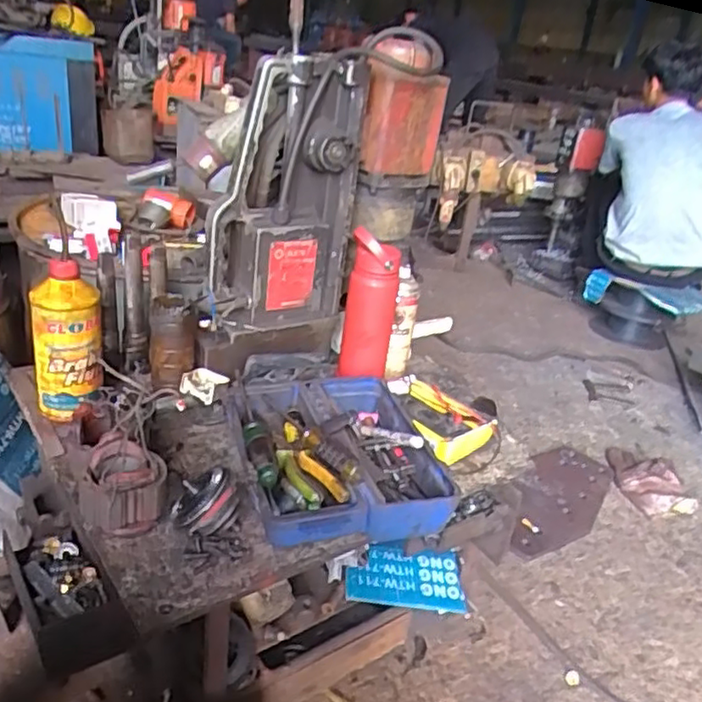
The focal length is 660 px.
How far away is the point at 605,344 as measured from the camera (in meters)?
2.32

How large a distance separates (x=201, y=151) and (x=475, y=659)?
91.9 centimetres

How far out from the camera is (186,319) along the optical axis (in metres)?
0.96

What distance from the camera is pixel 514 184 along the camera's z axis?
109.98 inches

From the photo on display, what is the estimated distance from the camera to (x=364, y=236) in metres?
1.00

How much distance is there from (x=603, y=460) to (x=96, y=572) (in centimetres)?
125.3

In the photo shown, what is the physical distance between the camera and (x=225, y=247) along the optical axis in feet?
3.28

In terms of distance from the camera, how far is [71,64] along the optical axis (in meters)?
2.38

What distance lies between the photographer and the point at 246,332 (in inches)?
41.30

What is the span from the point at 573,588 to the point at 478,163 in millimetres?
2000

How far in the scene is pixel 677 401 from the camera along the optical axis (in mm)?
1958

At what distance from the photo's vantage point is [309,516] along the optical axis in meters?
0.72

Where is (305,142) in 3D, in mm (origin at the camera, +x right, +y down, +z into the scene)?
(-72, -331, 1042)

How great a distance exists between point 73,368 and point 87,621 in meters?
0.34

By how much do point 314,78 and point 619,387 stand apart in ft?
4.67

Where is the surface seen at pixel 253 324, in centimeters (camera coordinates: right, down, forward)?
(-15.8, -4.3, 106.0)

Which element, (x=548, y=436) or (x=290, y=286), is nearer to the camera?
(x=290, y=286)

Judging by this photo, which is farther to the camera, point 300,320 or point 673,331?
point 673,331

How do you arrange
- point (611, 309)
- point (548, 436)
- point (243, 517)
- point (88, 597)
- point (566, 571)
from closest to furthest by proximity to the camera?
point (88, 597)
point (243, 517)
point (566, 571)
point (548, 436)
point (611, 309)

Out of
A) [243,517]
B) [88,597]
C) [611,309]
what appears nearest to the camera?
[88,597]

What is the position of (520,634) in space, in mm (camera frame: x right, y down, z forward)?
(277, 464, 1077)

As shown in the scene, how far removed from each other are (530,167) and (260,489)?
7.933ft

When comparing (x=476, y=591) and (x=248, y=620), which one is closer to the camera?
(x=248, y=620)
